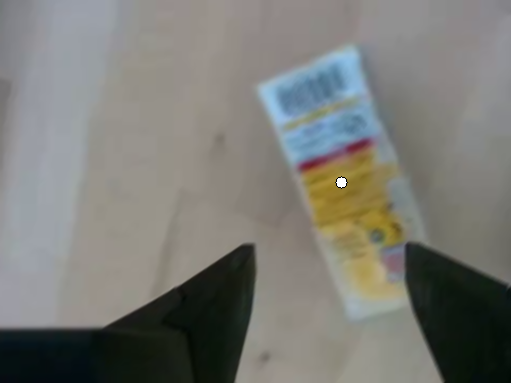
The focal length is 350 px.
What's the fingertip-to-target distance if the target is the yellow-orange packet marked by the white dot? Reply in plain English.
The Euclidean distance from the gripper fingertips to the yellow-orange packet marked by the white dot is 3 centimeters.
